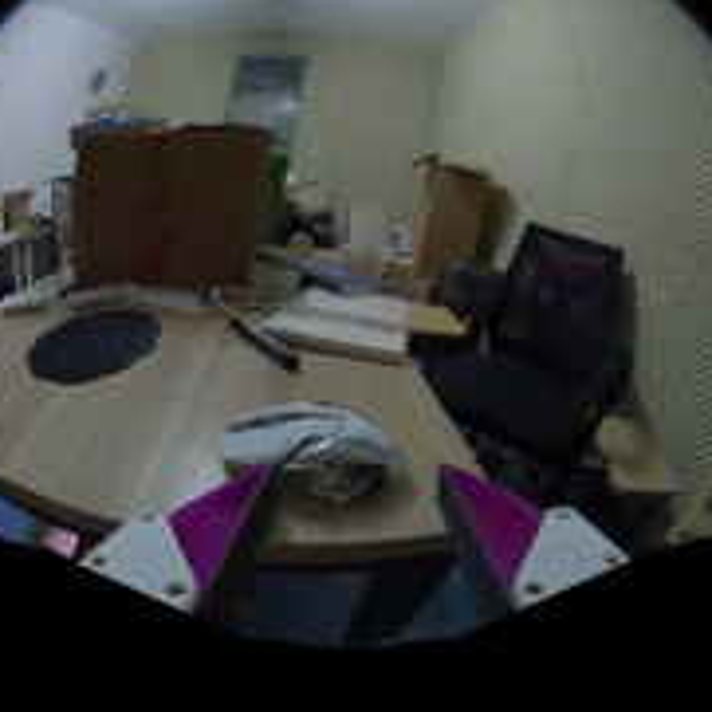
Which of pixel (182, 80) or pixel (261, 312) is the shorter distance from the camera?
pixel (261, 312)
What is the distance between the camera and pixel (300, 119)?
310 cm
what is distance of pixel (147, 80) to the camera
252 cm
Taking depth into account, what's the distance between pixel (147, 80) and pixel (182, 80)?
56 cm
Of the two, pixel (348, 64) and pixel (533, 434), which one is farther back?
pixel (348, 64)
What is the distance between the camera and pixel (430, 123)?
323 cm
